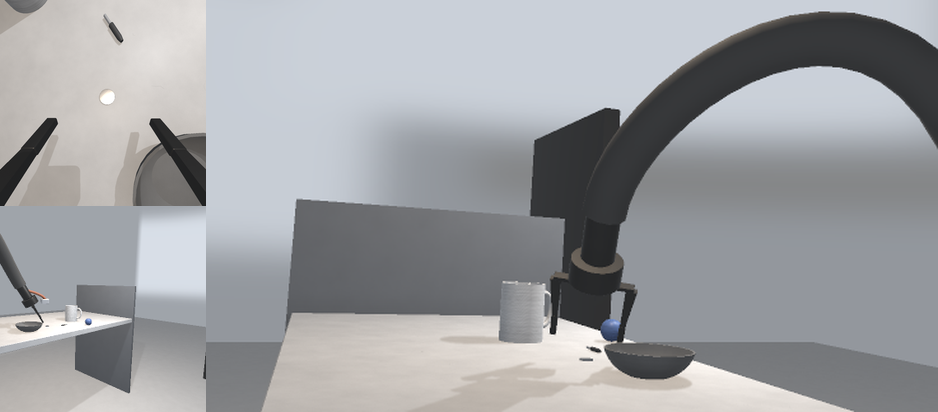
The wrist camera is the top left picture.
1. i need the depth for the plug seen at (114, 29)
Roughly 5.0in
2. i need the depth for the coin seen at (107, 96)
Roughly 5.1in
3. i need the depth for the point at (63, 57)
Roughly 5.5in
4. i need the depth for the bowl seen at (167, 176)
Roughly 4.5in
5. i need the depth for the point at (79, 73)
Roughly 5.4in
